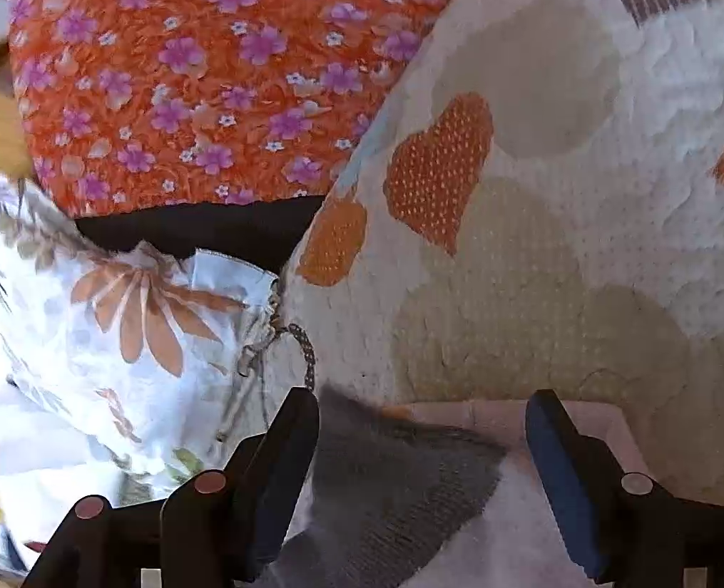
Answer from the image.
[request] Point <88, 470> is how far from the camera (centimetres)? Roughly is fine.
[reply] I'd estimate 67 centimetres.
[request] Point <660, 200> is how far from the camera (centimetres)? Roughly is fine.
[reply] I'd estimate 12 centimetres.
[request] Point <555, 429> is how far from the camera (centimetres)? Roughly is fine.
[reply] I'd estimate 9 centimetres.
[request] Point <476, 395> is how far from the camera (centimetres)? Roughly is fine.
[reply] I'd estimate 17 centimetres.
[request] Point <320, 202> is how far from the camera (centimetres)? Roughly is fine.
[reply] I'd estimate 41 centimetres.
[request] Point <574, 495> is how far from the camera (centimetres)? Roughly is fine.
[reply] I'd estimate 7 centimetres.
